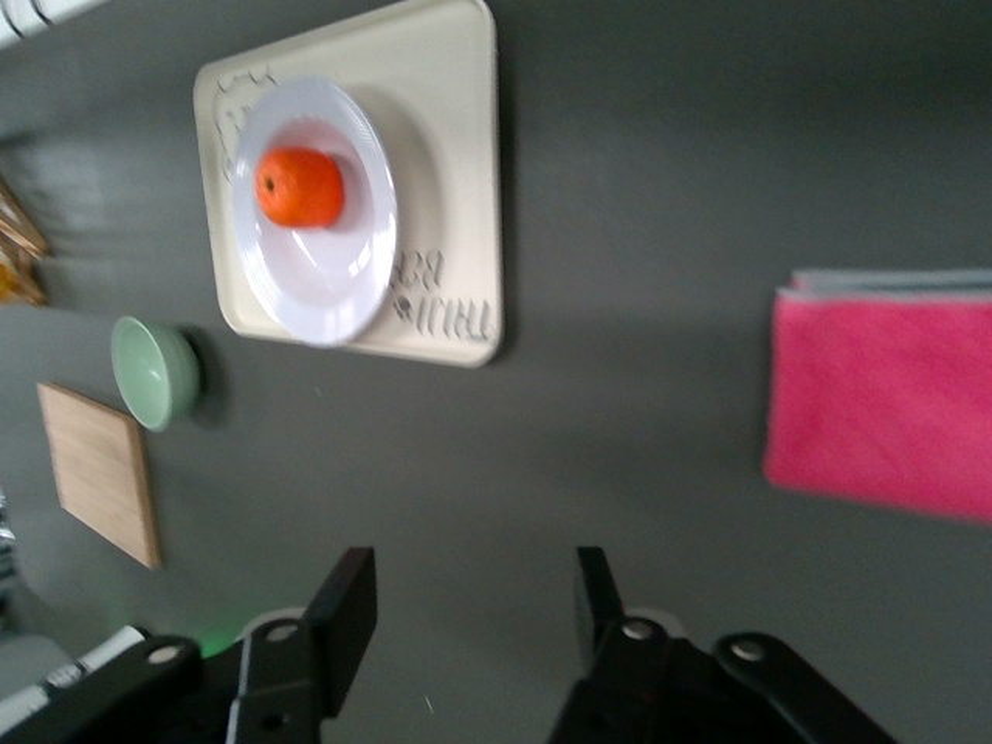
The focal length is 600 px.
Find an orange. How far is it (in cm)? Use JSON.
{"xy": [298, 179], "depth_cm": 48.2}
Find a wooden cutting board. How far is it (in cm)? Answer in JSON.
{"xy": [95, 442], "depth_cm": 96.2}
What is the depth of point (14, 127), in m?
0.930
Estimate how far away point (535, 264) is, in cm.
43.0
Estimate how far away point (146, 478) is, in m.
0.897
